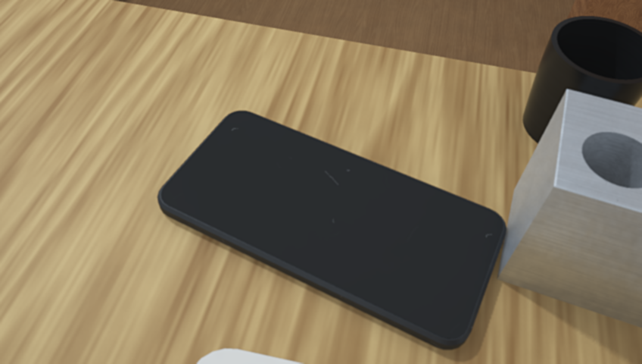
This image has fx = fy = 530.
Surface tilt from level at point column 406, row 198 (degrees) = 0
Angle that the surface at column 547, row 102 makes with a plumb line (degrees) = 4
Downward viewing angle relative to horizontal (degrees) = 52
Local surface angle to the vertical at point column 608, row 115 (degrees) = 90
